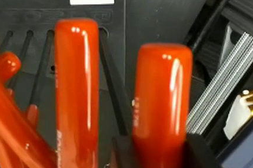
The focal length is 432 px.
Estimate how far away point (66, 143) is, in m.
0.187
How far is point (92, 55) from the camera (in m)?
0.175
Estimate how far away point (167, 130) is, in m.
0.157
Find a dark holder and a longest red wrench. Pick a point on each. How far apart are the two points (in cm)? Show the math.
Dark holder: at (32, 4), depth ≈ 43.7 cm
Longest red wrench: at (161, 98), depth ≈ 15.5 cm
Offset across the image ≈ 13.1 cm
Depth offset = 43.7 − 15.5 = 28.2 cm
Total distance = √(offset across the image² + depth offset²) = √(13.1² + 28.2²) = 31.1 cm
